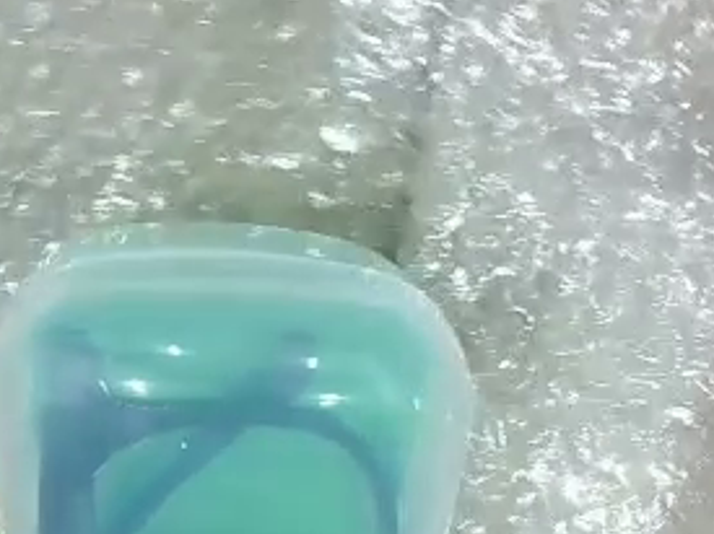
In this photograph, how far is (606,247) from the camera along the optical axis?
0.505 feet

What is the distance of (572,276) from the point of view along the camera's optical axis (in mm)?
156

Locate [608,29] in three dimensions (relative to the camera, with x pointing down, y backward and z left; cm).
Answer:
(-3.7, -14.1, -4.0)

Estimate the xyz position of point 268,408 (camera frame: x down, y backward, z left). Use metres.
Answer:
(0.016, -0.108, 0.010)

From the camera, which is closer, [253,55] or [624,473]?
[253,55]

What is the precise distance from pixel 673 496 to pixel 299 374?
0.327ft

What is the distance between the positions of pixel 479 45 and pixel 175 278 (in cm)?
6.3

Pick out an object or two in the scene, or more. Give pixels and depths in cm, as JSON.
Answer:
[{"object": "bubble wrap", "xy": [694, 224], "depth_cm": 15.3}]

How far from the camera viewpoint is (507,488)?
17.0 cm

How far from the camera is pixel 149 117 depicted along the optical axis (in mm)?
144

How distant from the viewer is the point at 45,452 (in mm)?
105

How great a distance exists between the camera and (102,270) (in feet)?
0.355

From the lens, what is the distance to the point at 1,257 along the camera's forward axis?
15.0cm

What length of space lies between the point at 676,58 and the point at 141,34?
8.4cm

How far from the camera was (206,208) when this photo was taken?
0.490ft

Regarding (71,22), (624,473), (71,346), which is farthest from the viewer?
(624,473)

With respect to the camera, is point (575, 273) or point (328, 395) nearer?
point (328, 395)

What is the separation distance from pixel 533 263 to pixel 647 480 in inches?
2.05
